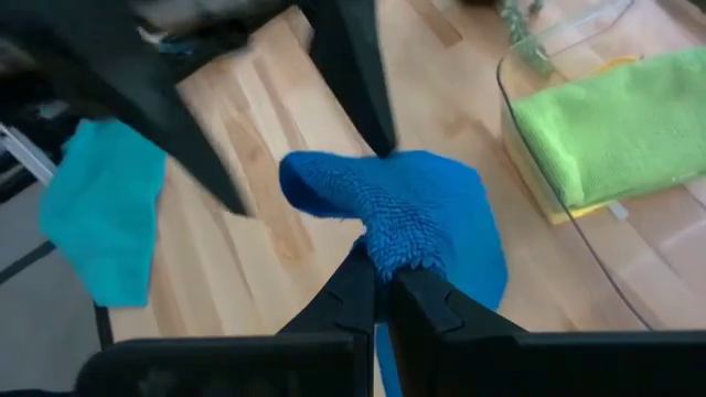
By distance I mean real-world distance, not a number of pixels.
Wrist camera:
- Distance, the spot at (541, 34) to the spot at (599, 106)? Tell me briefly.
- roughly 141 millimeters
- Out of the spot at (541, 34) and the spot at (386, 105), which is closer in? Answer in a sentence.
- The closer one is the spot at (386, 105).
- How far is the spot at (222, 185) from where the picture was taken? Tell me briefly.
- 109 millimeters from the camera.
